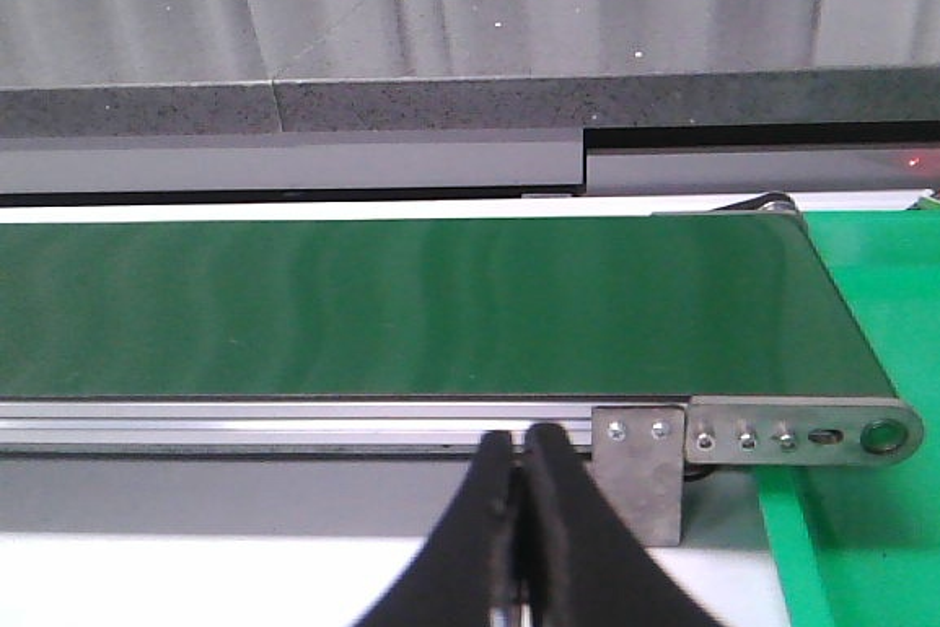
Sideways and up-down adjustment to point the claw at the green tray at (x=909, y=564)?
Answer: right: 14.3 cm, then down: 13.8 cm
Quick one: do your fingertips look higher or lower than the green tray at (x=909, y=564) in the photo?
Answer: higher
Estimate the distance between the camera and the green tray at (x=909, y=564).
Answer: 30.1 cm
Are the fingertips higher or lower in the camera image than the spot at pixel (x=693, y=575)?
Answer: higher
